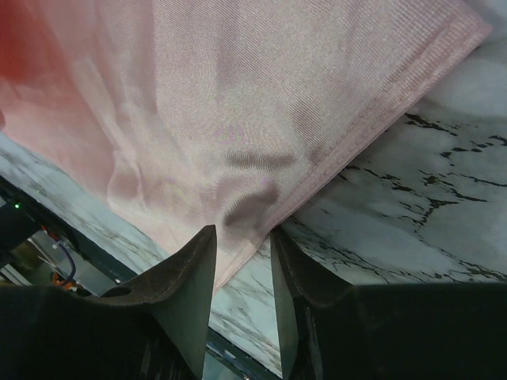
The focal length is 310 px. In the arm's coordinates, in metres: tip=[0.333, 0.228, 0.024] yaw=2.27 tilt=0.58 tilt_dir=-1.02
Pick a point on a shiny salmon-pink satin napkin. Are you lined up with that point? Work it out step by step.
Shiny salmon-pink satin napkin: pixel (196, 114)
Where the gripper would land: (249, 224)
Gap right in the image ≈ -0.024 m
Gap up in the image ≈ 0.054 m
Image right, in the arm's axes = (cos(yaw), sin(yaw)) = (cos(2.27), sin(2.27)) = (-0.644, 0.765)
Image up, in the arm's axes = (-sin(yaw), cos(yaw)) = (-0.765, -0.644)
Move = gap right × image right + gap up × image up = -0.024 × (-0.644, 0.765) + 0.054 × (-0.765, -0.644) = (-0.026, -0.053) m
New position = tip + move = (0.333, 0.228) + (-0.026, -0.053) = (0.307, 0.175) m
Length of the move = √((-0.026)² + (-0.053)²) = 0.059 m
Lined up (within 0.02 m)? 0.059 ≥ 0.02, so no
